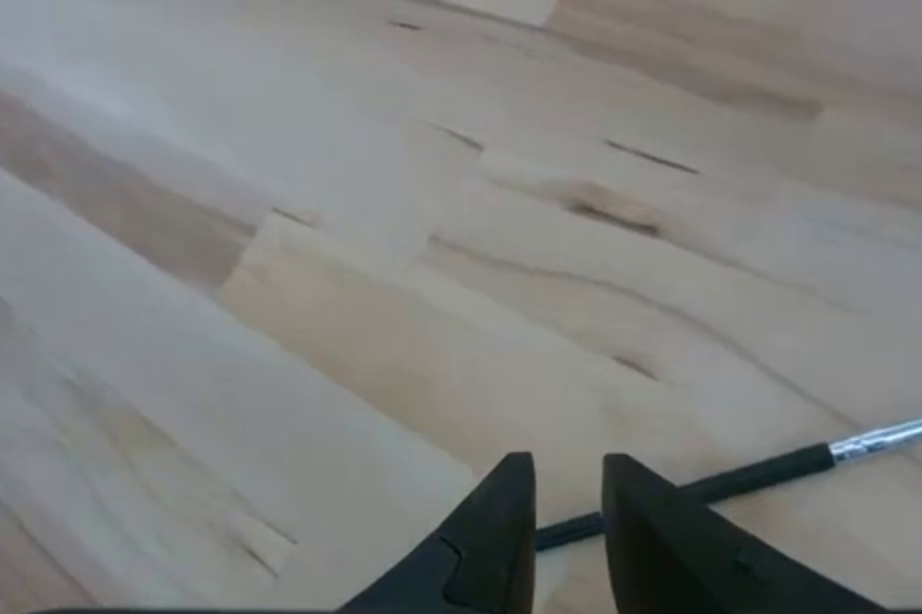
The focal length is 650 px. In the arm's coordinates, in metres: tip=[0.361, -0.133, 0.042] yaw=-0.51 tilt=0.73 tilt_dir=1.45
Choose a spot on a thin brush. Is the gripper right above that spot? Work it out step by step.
Thin brush: pixel (805, 461)
Where the gripper would land: (621, 504)
Gap right in the picture ≈ 0.042 m
Gap up in the picture ≈ 0.009 m
Picture right, in the arm's axes = (cos(yaw), sin(yaw)) = (cos(-0.51), sin(-0.51)) = (0.873, -0.488)
Picture up, in the arm's axes = (-sin(yaw), cos(yaw)) = (0.488, 0.873)
Move = gap right · picture right + gap up · picture up = 0.042 · (0.873, -0.488) + 0.009 · (0.488, 0.873) = (0.041, -0.013) m
New position = tip + move = (0.361, -0.133) + (0.041, -0.013) = (0.402, -0.146) m
Distance to move = √(0.041² + (-0.013)²) = 0.043 m
Lined up (within 0.02 m)? 0.043 ≥ 0.02, so no
